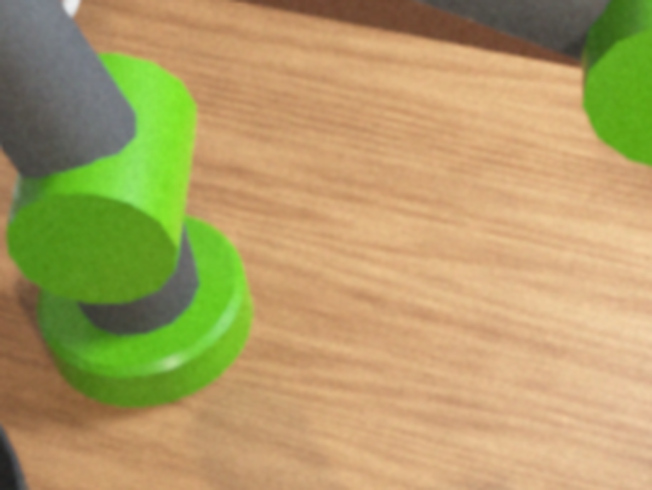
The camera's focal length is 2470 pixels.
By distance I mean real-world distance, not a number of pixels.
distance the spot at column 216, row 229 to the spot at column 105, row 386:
11 cm.
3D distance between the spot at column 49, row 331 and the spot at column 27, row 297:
7 cm.
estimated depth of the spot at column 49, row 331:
131 cm.
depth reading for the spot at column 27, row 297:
138 cm.
